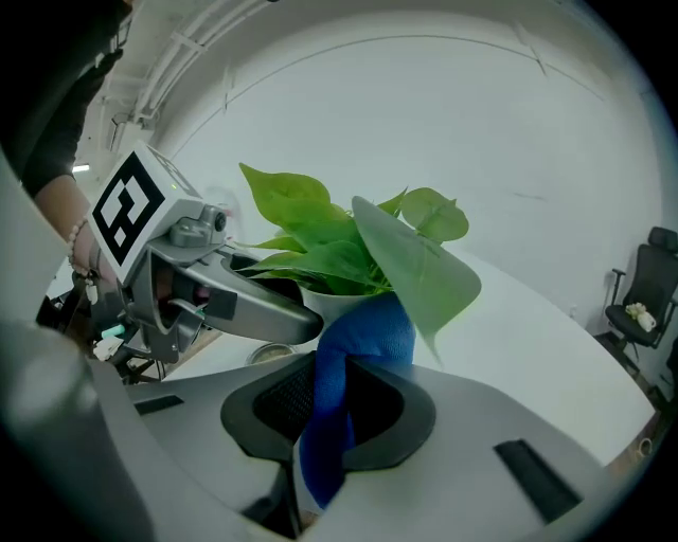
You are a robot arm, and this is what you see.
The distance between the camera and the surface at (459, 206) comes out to 630mm.
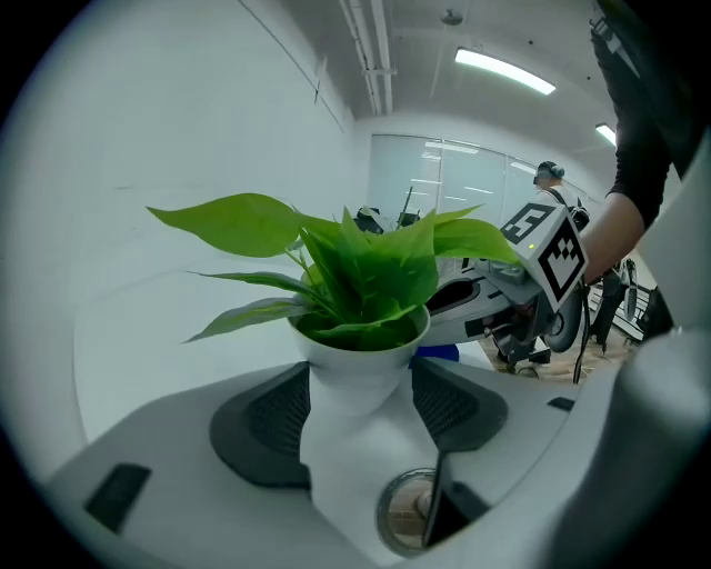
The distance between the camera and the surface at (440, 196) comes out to 2050mm.
